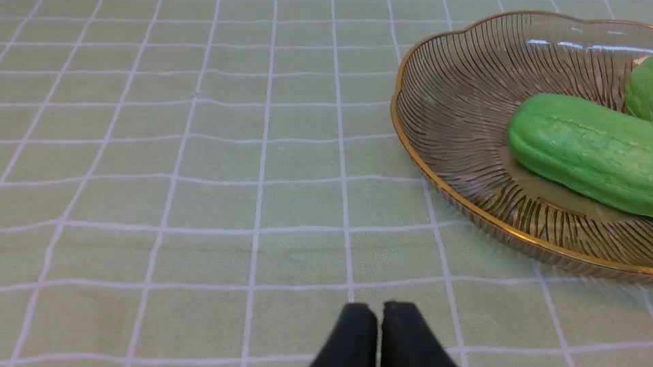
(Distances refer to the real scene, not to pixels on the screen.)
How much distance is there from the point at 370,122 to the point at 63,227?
179 mm

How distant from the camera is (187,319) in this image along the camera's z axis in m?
0.26

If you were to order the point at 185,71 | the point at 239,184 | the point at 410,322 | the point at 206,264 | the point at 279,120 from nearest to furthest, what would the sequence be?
the point at 410,322 < the point at 206,264 < the point at 239,184 < the point at 279,120 < the point at 185,71

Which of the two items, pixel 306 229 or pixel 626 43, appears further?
pixel 626 43

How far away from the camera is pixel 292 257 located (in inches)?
11.47

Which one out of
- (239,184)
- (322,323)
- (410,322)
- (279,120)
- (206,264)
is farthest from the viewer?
(279,120)

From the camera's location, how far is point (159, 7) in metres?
0.49

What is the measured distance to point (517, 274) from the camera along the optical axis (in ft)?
0.93

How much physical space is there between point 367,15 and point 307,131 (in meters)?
0.17

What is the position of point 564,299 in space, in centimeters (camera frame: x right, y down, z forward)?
(10.8, 5.3, 27.3)

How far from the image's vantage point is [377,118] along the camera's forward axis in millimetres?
382

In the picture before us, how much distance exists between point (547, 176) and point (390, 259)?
0.363 ft

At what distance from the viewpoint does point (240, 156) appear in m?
0.35

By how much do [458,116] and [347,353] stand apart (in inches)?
11.94

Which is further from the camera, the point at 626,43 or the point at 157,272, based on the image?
the point at 626,43

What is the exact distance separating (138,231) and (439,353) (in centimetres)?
23.7

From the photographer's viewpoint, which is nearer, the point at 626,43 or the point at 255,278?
the point at 255,278

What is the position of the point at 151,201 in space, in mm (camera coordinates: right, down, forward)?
(-89, 9, 320)

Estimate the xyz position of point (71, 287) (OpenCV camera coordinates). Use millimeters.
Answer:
(-110, 45, 275)

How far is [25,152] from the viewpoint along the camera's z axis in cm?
35.0

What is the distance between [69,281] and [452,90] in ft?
0.80

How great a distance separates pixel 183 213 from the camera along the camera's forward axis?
12.34 inches

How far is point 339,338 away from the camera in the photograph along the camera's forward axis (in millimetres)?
97
